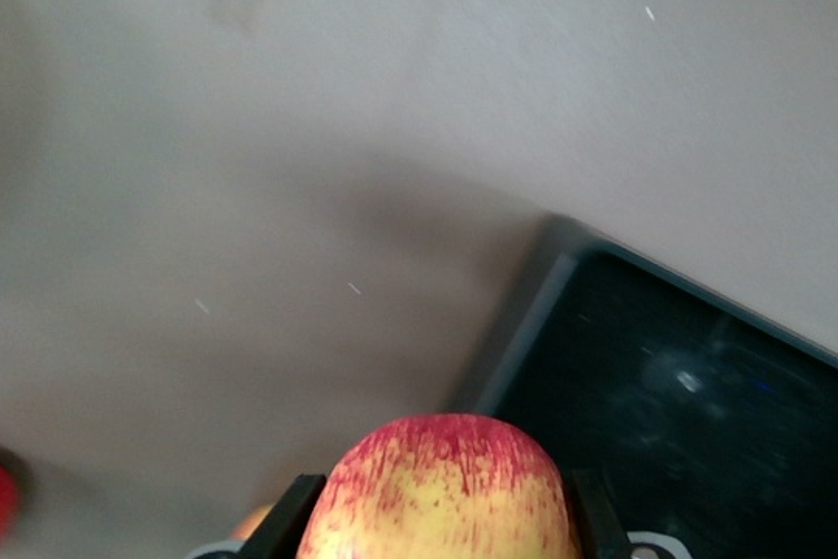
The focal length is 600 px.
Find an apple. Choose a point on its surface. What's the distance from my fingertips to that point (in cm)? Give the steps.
Where the fingertips would meet: pixel (449, 498), depth ≈ 16.4 cm
Apple: pixel (439, 534), depth ≈ 11.0 cm
Forward = object depth - fingertip depth = 11.0 - 16.4 = -5.4 cm
Right of the fingertips ≈ 0.2 cm
Down from the fingertips ≈ -1.4 cm
Straight-line distance = √(forward² + right² + down²) = √((-5.4)² + 0.2² + (-1.4)²) = 5.6 cm
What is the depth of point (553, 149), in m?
0.33
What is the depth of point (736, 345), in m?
0.36
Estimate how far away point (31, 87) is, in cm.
31.4
